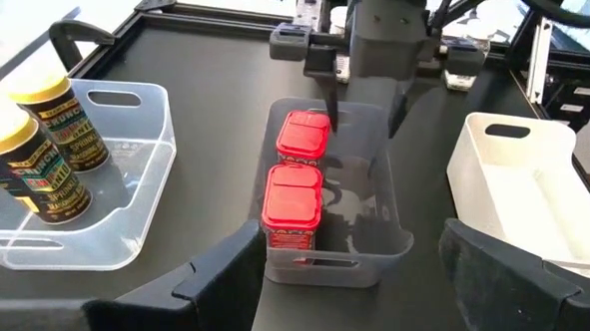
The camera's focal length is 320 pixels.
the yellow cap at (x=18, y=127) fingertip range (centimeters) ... 29.7
